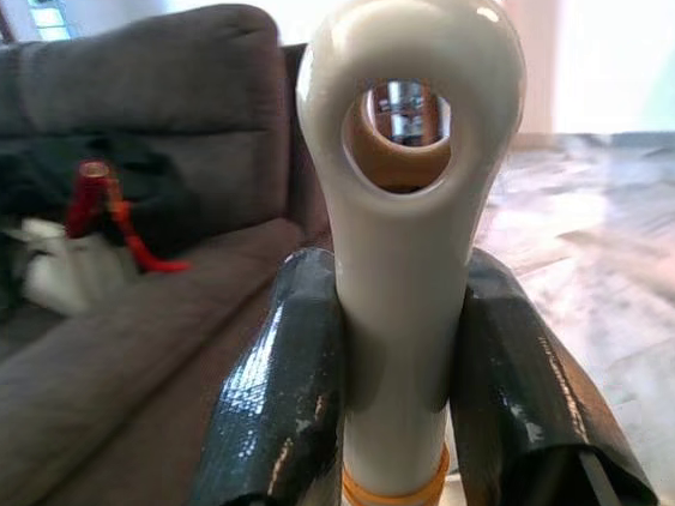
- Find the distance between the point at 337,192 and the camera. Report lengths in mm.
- 65 millimeters.
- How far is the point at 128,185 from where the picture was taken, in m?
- 0.835 meters.
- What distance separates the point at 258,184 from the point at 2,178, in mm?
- 444 millimeters.
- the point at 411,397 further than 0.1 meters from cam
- No.
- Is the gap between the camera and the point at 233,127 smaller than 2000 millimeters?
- Yes.
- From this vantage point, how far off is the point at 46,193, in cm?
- 83.4 centimeters.
